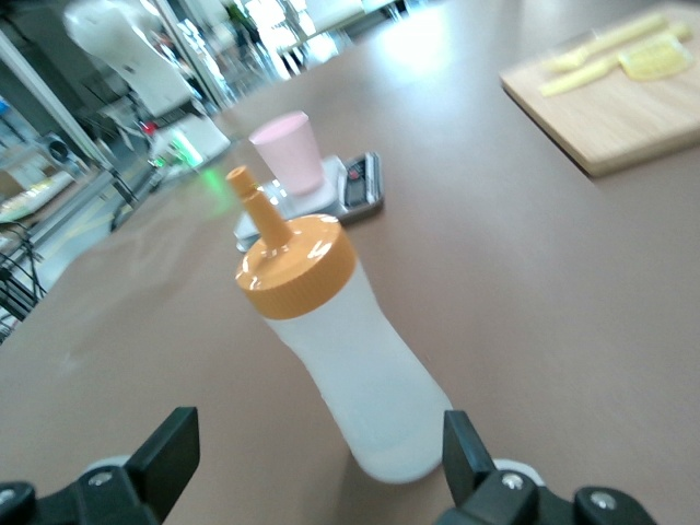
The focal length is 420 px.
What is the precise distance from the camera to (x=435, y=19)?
1278mm

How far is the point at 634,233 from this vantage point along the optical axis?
0.319 m

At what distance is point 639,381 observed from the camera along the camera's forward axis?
236 millimetres

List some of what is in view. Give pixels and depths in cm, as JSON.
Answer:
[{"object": "pink cup", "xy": [287, 148], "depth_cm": 50.8}, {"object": "sauce bottle", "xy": [334, 348], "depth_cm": 19.0}]

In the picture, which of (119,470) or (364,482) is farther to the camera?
(364,482)

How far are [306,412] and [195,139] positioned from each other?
2.994 feet

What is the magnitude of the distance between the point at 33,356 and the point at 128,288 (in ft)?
0.511

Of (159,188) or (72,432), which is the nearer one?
(72,432)

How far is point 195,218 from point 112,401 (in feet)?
1.344

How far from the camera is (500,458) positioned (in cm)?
23.4

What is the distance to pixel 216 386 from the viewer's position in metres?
0.385

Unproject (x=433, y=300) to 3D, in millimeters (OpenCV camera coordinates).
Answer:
(68, 30, 354)

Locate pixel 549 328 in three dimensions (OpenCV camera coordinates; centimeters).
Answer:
(13.4, 4.4, 28.7)

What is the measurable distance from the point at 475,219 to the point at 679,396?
0.233 meters

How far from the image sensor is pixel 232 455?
31.6cm

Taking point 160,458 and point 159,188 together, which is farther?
point 159,188

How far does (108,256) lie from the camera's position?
81.5 cm

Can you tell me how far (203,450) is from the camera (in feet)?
1.088
